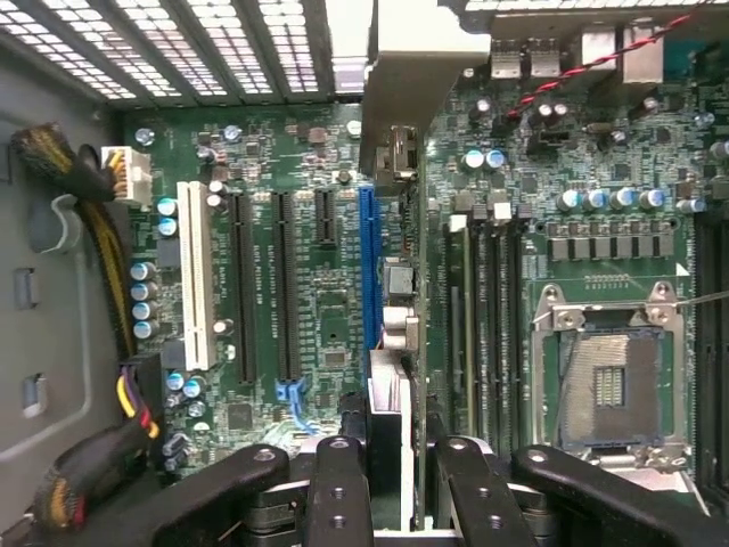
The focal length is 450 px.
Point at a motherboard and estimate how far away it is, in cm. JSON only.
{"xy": [275, 261], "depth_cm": 21.5}
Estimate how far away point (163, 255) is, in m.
0.210
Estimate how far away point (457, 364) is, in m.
0.216
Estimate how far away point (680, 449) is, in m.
0.221
